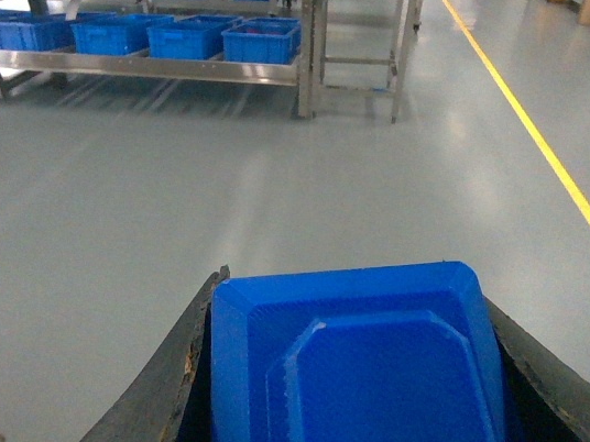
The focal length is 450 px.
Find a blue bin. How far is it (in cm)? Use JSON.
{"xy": [374, 354], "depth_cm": 6.4}
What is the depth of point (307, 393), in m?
0.062
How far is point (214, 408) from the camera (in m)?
0.071
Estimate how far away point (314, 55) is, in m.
2.437
